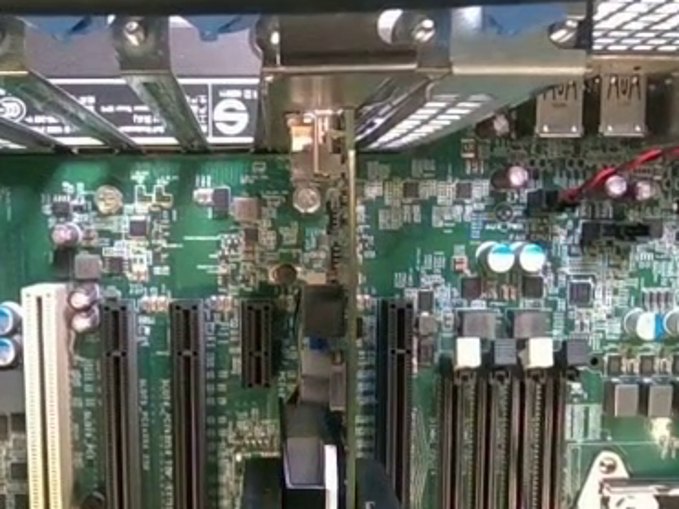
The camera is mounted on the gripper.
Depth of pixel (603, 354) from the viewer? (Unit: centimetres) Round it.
~23 centimetres.
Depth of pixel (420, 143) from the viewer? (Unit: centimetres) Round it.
~20 centimetres.
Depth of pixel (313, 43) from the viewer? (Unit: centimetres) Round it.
~10 centimetres.
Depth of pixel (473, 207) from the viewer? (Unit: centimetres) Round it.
~22 centimetres.
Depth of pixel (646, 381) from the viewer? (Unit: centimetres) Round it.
~23 centimetres.
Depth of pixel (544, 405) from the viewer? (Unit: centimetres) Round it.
~22 centimetres.
